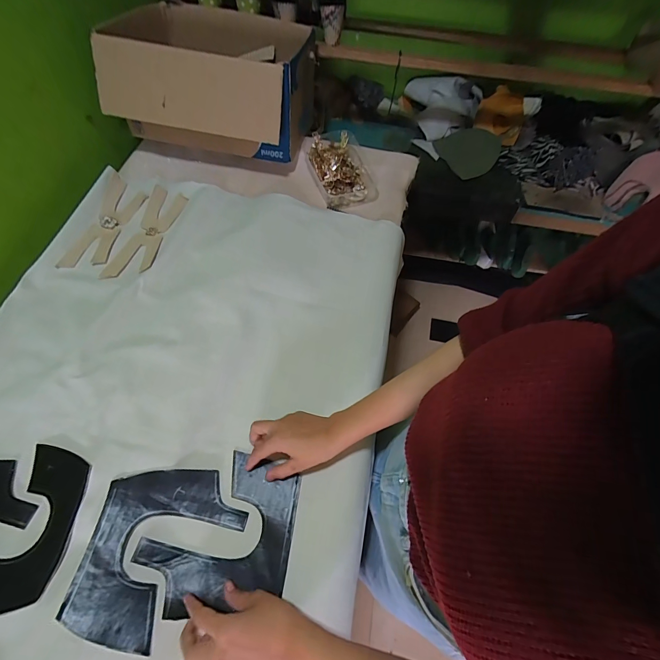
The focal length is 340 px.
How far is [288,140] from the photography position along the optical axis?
0.676 m

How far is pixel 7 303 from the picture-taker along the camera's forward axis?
0.537 meters

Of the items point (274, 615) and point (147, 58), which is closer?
point (274, 615)

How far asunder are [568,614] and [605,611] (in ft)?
0.048

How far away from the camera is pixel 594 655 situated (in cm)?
13.5

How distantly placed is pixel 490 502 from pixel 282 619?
0.990ft

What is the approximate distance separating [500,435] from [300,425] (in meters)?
0.296

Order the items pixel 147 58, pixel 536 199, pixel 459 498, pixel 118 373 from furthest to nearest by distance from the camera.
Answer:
pixel 536 199
pixel 147 58
pixel 118 373
pixel 459 498

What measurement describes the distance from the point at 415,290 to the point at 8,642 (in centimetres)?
141.0

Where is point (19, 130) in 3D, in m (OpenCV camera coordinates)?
(-0.494, -0.318, 0.535)

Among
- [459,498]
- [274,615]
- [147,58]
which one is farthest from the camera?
[147,58]

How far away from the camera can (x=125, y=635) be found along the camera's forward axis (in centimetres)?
36.2

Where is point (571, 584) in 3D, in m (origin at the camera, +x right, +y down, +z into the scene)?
(0.106, 0.111, 0.147)

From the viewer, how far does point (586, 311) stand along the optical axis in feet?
0.735

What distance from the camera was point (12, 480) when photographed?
1.430 ft

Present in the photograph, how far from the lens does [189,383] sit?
0.497 meters

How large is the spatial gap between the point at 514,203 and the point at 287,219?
62.1cm

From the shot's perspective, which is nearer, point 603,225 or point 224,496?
point 224,496

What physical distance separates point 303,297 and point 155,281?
255 millimetres

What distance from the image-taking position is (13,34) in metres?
0.519

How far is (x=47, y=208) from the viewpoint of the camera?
1.922ft

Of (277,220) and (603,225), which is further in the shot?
(603,225)

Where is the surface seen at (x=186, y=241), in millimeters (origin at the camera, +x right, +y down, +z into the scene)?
(-269, -166, 628)
